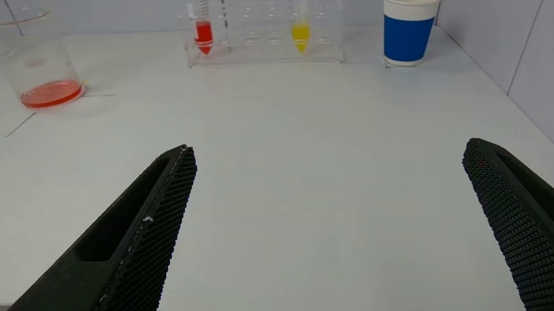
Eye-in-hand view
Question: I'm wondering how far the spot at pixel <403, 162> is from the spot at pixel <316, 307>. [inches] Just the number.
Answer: 7

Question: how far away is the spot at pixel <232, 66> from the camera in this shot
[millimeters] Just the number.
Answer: 548

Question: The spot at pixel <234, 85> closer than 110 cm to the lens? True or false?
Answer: true

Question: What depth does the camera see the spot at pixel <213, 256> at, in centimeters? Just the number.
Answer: 27

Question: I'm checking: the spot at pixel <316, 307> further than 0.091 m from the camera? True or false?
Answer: true

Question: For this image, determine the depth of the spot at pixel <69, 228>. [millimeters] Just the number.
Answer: 299

